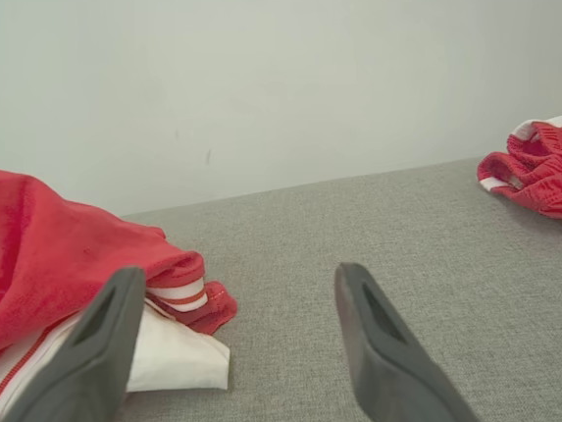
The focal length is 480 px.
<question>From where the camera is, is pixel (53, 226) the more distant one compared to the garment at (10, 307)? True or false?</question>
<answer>true</answer>
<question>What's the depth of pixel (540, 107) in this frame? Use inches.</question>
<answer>23.9 in</answer>
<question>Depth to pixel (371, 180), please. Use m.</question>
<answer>0.462 m</answer>
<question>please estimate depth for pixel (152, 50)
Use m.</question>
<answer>0.593 m</answer>
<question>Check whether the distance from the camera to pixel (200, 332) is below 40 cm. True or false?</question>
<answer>true</answer>
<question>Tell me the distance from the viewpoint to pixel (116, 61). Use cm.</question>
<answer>59.7 cm</answer>
